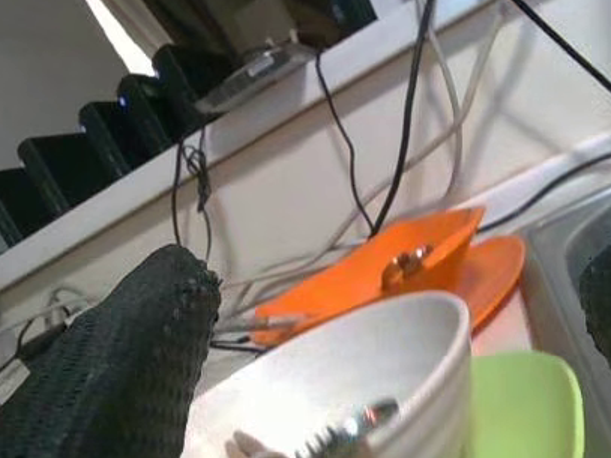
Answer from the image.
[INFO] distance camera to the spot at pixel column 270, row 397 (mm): 305
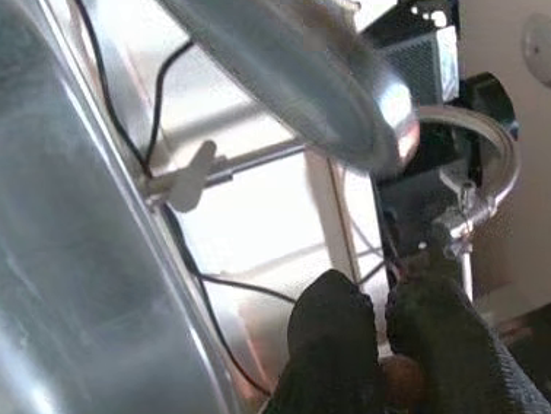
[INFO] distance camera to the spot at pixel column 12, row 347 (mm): 558
